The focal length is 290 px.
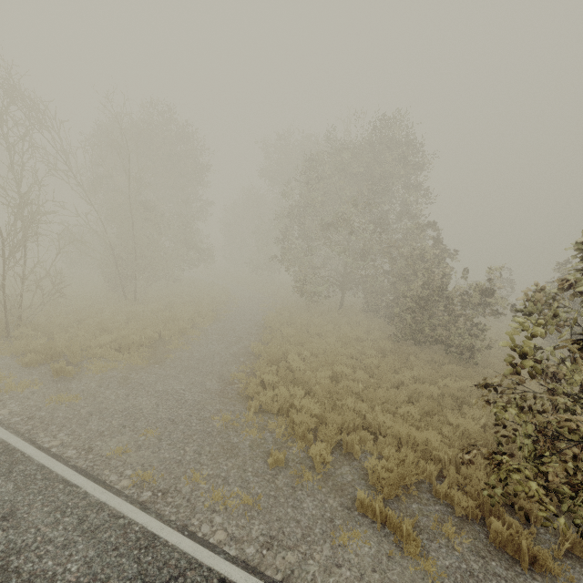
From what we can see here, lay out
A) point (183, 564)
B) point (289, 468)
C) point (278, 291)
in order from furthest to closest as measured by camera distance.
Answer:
point (278, 291), point (289, 468), point (183, 564)

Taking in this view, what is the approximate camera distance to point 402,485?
5.22 metres

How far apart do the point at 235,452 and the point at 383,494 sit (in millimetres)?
2949

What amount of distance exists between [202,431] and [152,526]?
8.04 ft

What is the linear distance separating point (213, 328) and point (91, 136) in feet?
62.7

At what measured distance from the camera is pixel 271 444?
251 inches

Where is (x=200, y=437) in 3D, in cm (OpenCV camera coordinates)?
(-199, 321, 639)

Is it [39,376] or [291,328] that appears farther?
[291,328]

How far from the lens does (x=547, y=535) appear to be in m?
4.86

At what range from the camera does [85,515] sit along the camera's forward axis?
166 inches

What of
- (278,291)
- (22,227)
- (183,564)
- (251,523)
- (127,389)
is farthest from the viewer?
(278,291)

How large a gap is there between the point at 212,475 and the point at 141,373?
16.5 ft

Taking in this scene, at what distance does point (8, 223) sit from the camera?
10.4 metres

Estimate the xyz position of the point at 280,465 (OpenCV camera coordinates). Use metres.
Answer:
(-0.23, 3.46, 5.79)

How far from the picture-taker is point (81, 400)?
734cm

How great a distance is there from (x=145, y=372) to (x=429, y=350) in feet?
39.9

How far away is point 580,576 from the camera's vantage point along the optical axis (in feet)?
13.9

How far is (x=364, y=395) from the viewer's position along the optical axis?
339 inches

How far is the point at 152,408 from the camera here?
729 centimetres

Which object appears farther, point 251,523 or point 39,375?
point 39,375

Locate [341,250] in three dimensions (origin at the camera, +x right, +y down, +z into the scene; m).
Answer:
(2.83, -2.36, 16.62)

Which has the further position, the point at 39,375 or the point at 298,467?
the point at 39,375
